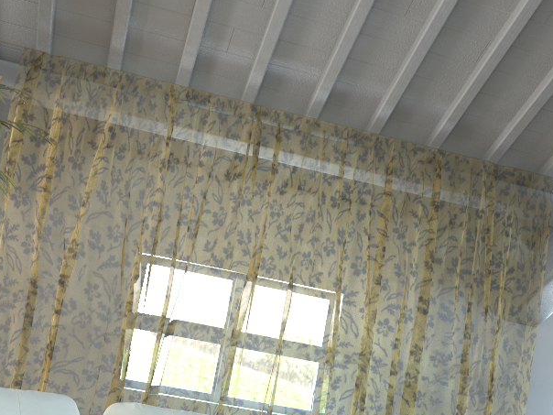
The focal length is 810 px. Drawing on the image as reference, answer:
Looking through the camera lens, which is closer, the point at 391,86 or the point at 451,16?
the point at 451,16

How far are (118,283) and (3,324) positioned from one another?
156 centimetres

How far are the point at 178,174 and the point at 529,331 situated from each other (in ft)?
16.8

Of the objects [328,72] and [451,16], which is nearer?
[451,16]

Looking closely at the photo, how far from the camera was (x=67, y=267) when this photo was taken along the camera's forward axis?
616 inches

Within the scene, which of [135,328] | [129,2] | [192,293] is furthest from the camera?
[192,293]

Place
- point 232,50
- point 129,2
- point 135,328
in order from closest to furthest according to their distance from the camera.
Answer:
1. point 129,2
2. point 232,50
3. point 135,328

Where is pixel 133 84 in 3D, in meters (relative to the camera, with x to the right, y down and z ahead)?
(-1.98, -1.69, 11.24)

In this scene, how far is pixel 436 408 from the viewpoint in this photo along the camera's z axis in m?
10.4

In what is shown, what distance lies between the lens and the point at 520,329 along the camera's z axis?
1084 cm

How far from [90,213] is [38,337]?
5.76 ft

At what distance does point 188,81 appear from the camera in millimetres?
5067

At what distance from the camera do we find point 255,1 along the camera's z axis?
4608 mm

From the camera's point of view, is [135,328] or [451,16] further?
[135,328]

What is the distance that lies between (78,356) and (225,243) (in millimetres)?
2371

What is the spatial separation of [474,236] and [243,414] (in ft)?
12.8

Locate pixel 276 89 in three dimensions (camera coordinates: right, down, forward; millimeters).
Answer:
(3, -749, 5157)

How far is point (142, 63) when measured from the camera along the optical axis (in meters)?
5.05

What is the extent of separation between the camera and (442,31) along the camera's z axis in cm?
469

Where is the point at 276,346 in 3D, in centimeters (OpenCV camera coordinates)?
(-1, 180, 1050)

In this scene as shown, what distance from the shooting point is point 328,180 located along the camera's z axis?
10.6 m

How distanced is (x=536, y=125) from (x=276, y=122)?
614 centimetres

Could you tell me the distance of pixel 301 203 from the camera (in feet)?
36.4
